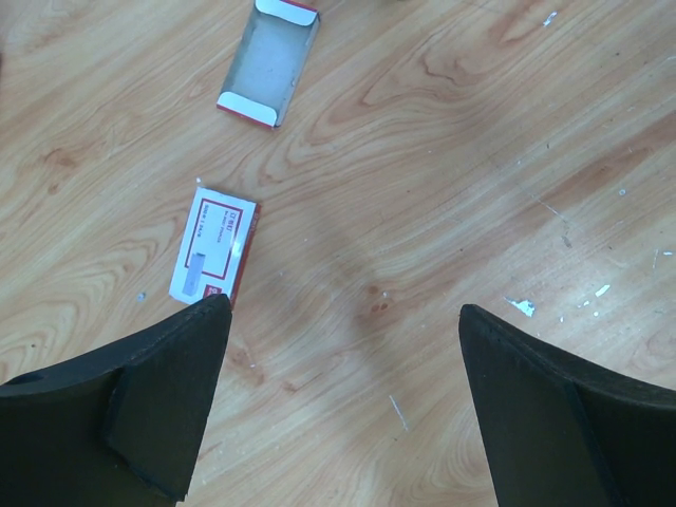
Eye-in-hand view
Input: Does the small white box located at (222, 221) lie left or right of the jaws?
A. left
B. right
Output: A
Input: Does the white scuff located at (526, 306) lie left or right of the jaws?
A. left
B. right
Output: B
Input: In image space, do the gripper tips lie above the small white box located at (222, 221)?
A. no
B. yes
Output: A
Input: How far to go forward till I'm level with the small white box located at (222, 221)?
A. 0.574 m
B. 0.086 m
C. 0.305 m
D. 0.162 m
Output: B
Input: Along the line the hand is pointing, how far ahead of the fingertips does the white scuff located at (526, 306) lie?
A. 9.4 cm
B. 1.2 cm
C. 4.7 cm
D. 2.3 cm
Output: C
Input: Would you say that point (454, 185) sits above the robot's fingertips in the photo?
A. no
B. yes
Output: B
